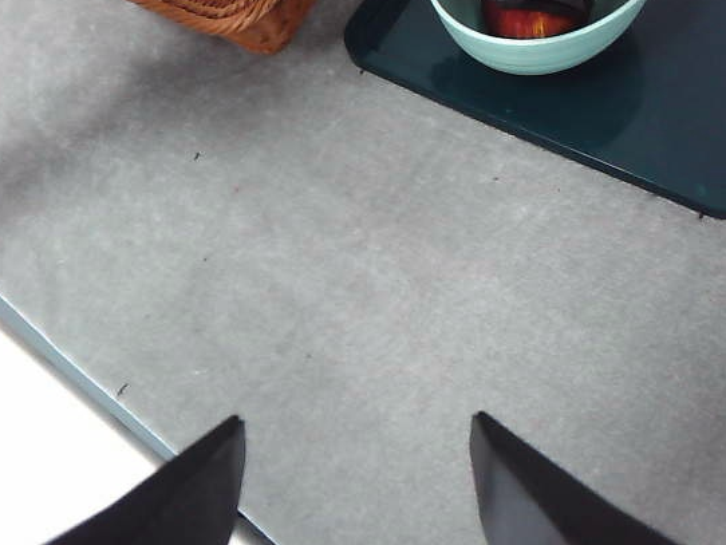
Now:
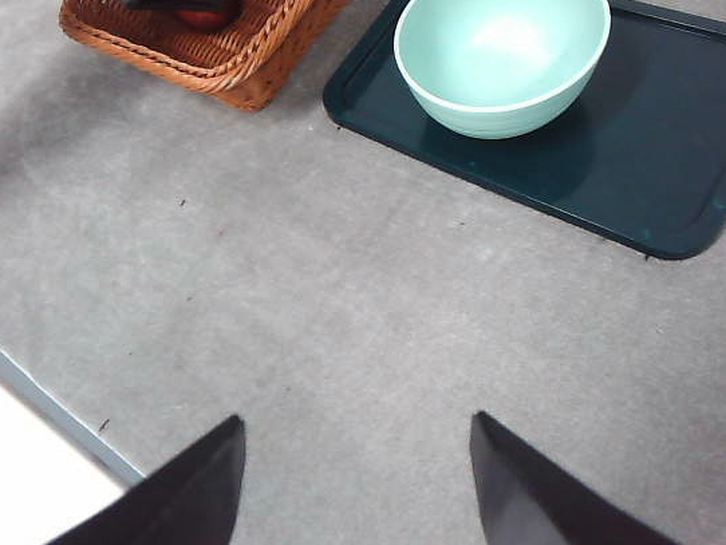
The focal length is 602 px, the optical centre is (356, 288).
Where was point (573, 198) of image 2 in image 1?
[619, 147]
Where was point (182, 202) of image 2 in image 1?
[196, 156]
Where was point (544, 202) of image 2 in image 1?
[588, 155]
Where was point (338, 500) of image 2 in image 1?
[360, 472]
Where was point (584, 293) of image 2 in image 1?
[630, 256]
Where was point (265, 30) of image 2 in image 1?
out of view
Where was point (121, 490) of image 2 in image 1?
[141, 456]
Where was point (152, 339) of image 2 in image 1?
[168, 301]
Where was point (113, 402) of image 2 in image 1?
[130, 366]
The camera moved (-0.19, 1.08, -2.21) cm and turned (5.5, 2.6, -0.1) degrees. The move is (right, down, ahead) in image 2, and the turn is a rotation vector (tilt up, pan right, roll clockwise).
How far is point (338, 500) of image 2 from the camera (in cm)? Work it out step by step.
Same point in image 1: (360, 472)
Lens distortion: small
Corrected for the turn = (360, 472) rotated by (-5.5, -2.6, 0.1) degrees = (332, 537)
Shift in y = 537 − 500 = 37 px
Pixels from centre = 537 − 288 = 249 px
Depth = (focal length × move down − pixels from centre × move ahead) ÷ shift = (602 × 1.08 − 249 × (-2.21)) ÷ 37 = (650.16 − (-550.29)) ÷ 37 = 1200.45 ÷ 37 = 32.4 cm
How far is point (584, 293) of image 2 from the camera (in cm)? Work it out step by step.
Same point in image 1: (630, 256)
Lens distortion: small
Corrected for the turn = (630, 256) rotated by (-5.5, -2.6, 0.1) degrees = (598, 314)
Shift in y = 314 − 293 = 21 px
Pixels from centre = 314 − 288 = 26 px
Depth = (focal length × move down − pixels from centre × move ahead) ÷ shift = (602 × 1.08 − 26 × (-2.21)) ÷ 21 = (650.16 − (-57.46)) ÷ 21 = 707.62 ÷ 21 = 33.7 cm
